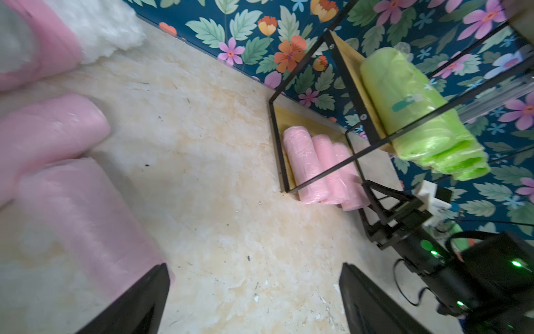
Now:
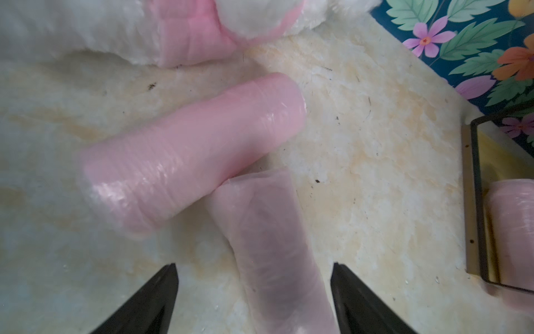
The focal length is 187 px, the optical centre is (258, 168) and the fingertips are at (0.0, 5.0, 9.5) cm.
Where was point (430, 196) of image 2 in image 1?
[248, 154]
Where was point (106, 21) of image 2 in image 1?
out of view
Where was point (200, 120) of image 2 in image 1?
out of view
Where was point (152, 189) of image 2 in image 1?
out of view
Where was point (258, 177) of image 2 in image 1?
[49, 168]
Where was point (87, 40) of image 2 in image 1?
out of view
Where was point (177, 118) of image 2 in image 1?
out of view
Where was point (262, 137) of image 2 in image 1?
[57, 141]
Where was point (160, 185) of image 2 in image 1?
out of view
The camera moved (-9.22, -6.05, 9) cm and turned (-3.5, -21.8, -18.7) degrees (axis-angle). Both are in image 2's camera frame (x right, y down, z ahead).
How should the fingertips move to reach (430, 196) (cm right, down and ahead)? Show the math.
In image 1: (248, 154)
Lens distortion: small
Without the rotation = (248, 154) rotated by (3.5, 21.8, 18.7) degrees = (328, 151)
Disparity in x = 328 - 430 = -102 px
Pixels from centre = 328 - 258 = 70 px
Depth = (focal length · move right - pixels from centre · move ahead) / disparity = (187 · (-9.22) - 70 · 9) / (-102) = (-1724.14 - 630) / (-102) = -2354.14 / (-102) = 23.1 cm
Right of the camera ≈ 21.4 cm
Down from the camera ≈ 3.3 cm
From the fingertips = (right, down, depth) - fingertips = (21.4, 3.3, 23.1) - (0.0, 5.0, 9.5) = (21.4, -1.7, 13.6) cm
Would closing now pinch that exact spot? no
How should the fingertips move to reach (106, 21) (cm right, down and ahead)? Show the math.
In image 1: out of view, so can't triangulate
Depth by eye ≈ 7.9 cm
Right of the camera ≈ -6.4 cm
Down from the camera ≈ -5.9 cm
From the fingertips = (right, down, depth) - fingertips = (-6.4, -5.9, 7.9) - (0.0, 5.0, 9.5) = (-6.4, -10.9, -1.6) cm
Would closing now pinch that exact spot? no
